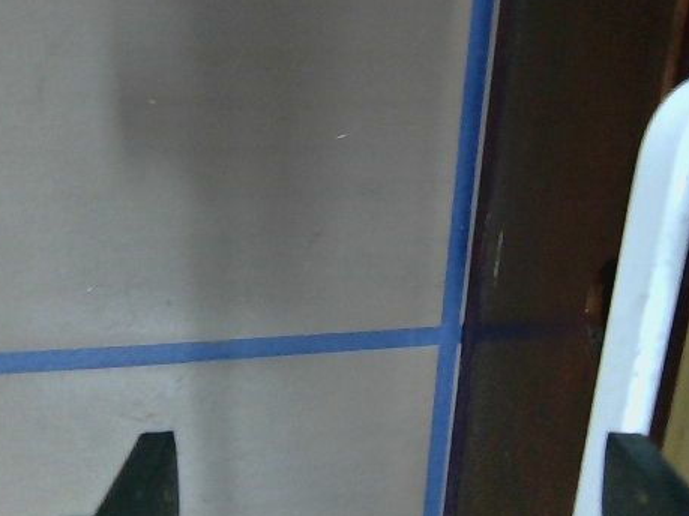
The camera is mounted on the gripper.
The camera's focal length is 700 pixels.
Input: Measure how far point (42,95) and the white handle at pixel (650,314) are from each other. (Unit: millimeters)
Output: approximately 232 mm
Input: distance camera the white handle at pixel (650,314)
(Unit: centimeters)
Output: approximately 18.0 cm
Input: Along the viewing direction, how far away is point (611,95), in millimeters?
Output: approximately 230 mm
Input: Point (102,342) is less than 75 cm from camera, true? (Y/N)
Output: Y
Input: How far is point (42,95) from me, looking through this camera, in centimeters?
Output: approximately 27.4 cm
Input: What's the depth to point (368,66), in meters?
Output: approximately 0.297 m
